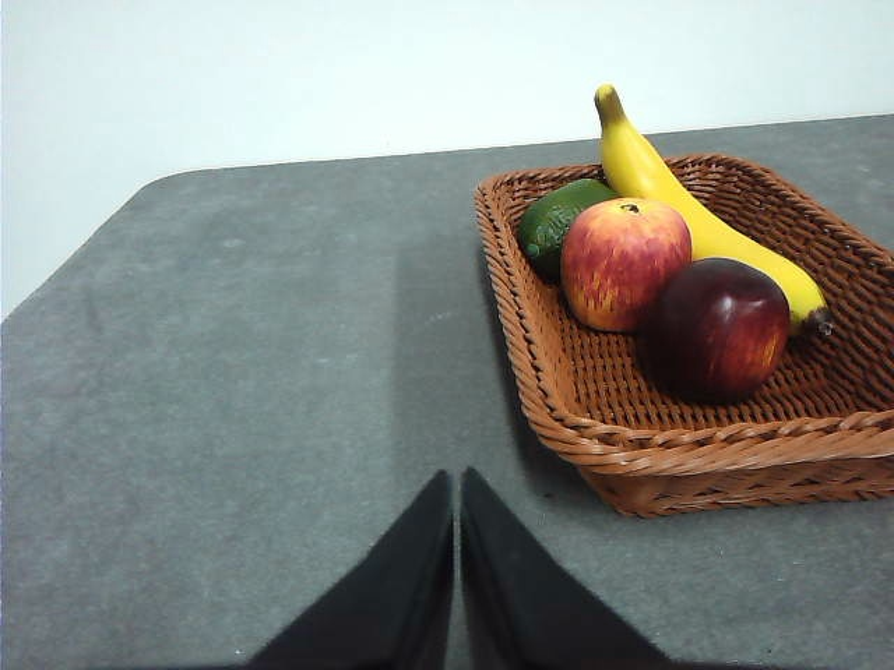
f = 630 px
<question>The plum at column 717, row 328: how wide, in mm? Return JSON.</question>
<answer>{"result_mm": 59}</answer>
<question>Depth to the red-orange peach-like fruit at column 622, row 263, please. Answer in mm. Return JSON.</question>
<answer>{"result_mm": 322}</answer>
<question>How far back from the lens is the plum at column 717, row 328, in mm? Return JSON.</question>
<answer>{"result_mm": 274}</answer>
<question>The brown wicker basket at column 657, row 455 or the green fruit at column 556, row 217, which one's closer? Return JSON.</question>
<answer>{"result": "brown wicker basket"}</answer>
